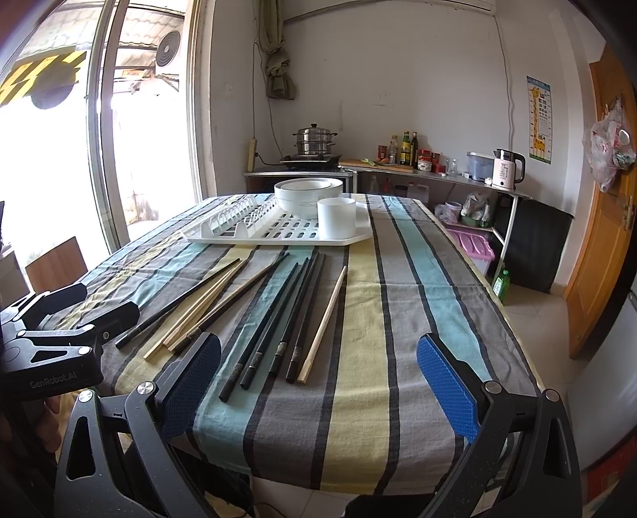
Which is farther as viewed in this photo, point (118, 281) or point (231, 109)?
point (231, 109)

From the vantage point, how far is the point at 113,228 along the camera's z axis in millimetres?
840

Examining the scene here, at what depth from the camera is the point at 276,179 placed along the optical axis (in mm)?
1629

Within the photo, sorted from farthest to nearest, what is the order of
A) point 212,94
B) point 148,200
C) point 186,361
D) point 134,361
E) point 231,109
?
point 148,200 → point 231,109 → point 212,94 → point 134,361 → point 186,361

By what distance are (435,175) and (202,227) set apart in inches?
51.36

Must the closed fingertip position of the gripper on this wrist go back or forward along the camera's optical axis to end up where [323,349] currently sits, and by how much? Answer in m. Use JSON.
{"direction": "forward", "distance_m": 0.093}

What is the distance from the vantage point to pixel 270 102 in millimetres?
1600

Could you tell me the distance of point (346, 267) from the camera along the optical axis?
13.90 inches

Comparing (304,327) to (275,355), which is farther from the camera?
(304,327)

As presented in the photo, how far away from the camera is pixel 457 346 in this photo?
209mm

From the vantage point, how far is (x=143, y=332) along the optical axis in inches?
8.93

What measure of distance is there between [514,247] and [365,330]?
1799 millimetres

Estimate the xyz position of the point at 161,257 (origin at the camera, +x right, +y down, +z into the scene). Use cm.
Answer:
(-29.8, -1.9, 40.2)

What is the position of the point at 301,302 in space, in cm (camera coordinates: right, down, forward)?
(-1.8, 4.0, 28.2)

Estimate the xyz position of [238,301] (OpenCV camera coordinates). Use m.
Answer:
(-0.095, 0.041, 0.286)

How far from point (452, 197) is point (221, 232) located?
5.453ft

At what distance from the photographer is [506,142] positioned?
1.195 metres

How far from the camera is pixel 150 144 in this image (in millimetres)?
2290

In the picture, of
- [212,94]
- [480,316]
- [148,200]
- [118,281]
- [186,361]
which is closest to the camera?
[186,361]

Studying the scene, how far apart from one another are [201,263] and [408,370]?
338 millimetres

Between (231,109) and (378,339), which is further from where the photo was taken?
(231,109)

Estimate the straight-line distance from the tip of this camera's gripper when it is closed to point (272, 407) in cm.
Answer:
8.6

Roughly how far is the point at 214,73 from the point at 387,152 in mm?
1285

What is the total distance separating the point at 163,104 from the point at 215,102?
1764 mm

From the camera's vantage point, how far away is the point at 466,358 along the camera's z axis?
193 millimetres

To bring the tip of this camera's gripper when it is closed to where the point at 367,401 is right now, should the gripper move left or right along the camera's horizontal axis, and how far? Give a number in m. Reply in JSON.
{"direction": "right", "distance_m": 0.038}

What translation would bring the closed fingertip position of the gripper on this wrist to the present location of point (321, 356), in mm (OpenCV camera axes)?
(4, 45, 85)
